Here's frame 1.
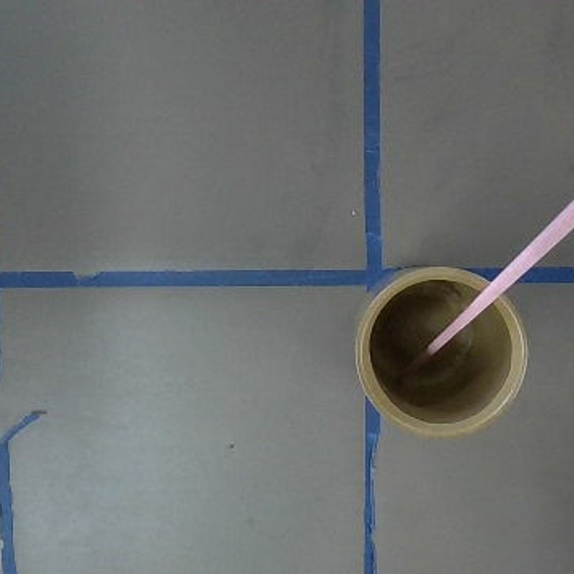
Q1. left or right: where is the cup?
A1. right

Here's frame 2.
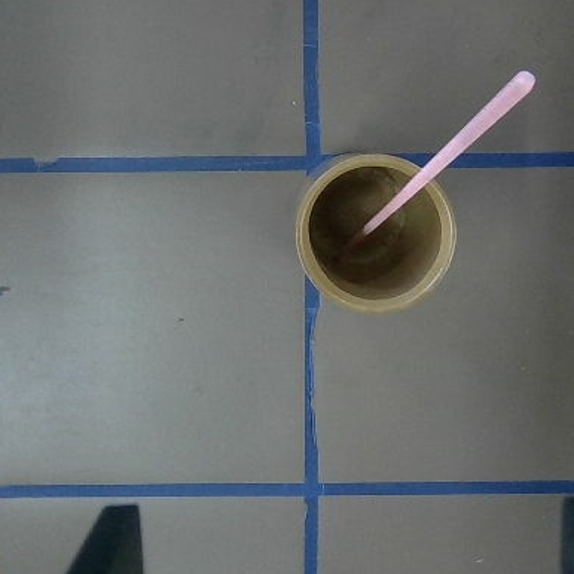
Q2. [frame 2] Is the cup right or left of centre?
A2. right

